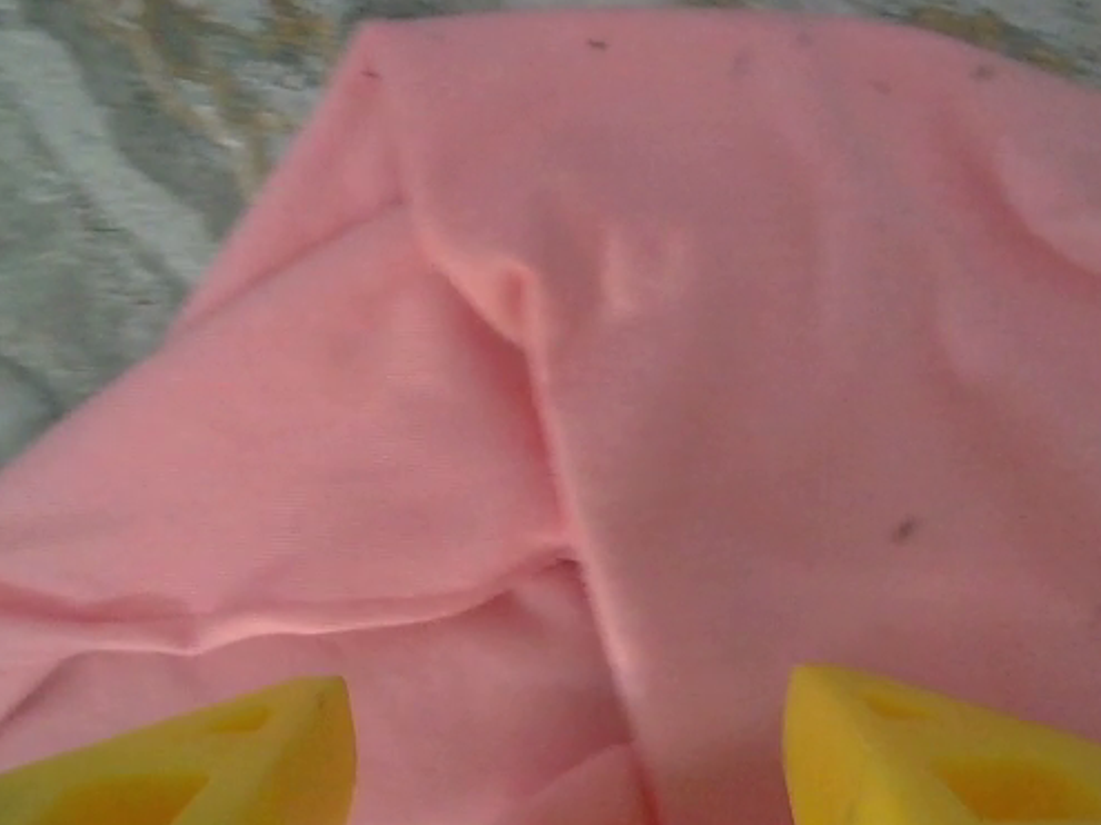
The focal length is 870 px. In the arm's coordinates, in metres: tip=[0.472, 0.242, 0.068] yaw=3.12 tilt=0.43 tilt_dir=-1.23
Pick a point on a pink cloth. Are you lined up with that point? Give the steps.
Pink cloth: pixel (641, 361)
Where the gripper would land: (598, 632)
Error right in the picture ≈ 0.006 m
Error up in the picture ≈ 0.037 m
Picture right, in the arm's axes = (cos(yaw), sin(yaw)) = (cos(3.12), sin(3.12)) = (-1.000, 0.022)
Picture up, in the arm's axes = (-sin(yaw), cos(yaw)) = (-0.022, -1.000)
Move = error right × picture right + error up × picture up = 0.006 × (-1.000, 0.022) + 0.037 × (-0.022, -1.000) = (-0.007, -0.037) m
Target = tip + move = (0.472, 0.242) + (-0.007, -0.037) = (0.465, 0.205) m
Distance to move = √((-0.007)² + (-0.037)²) = 0.038 m
Lined up (within 0.02 m)? 0.038 ≥ 0.02, so no
